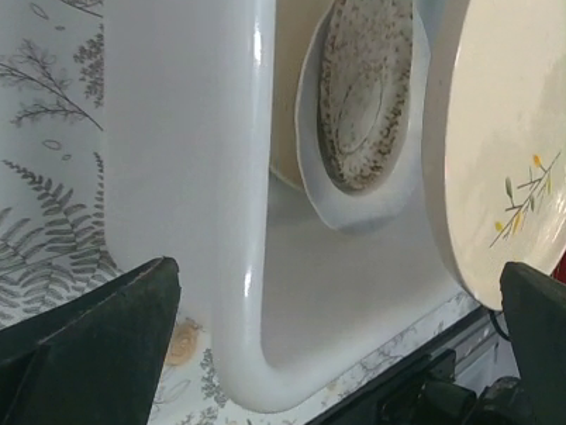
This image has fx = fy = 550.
lateral correction for the cream plate located at (521, 64): Right.
the cream plate located at (521, 64) depth estimate: 27.6 cm.
